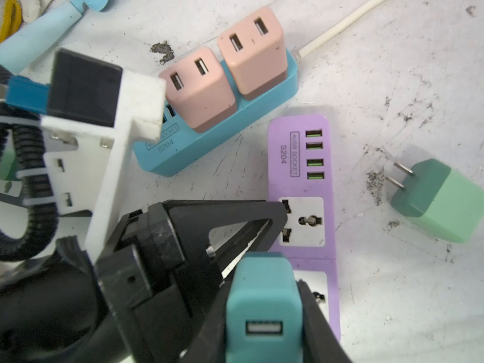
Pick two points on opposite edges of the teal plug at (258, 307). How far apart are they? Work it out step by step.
Physical size ~ 2.6 cm
Endpoints: (226, 307), (302, 307)
Size in pixels = 302 - 226 = 76 px
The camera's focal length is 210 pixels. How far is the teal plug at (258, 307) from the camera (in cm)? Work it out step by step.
Distance from the camera = focal length * physical size / size in pixels = 210 * 2.6 / 76 = 7.2 cm
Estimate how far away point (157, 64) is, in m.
0.23
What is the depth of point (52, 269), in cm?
9.3
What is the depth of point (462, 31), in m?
0.18
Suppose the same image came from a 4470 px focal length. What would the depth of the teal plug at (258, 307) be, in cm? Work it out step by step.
Distance from the camera = focal length * physical size / size in pixels = 4470 * 2.6 / 76 = 152.9 cm
